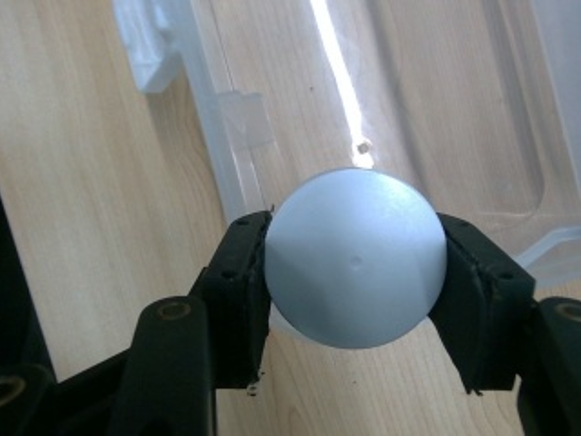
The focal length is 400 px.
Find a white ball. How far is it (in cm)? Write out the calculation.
Location: (353, 255)
Edges: (265, 257), (445, 257)
Size in the image = 445 − 265 = 180 px
True size ≈ 4.0 cm
Depth = focal length × true size / size in the image = 400 × 4.0 / 180 = 8.9 cm
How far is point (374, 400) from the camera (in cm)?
24.8
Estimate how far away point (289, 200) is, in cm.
8.7
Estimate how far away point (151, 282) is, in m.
0.244
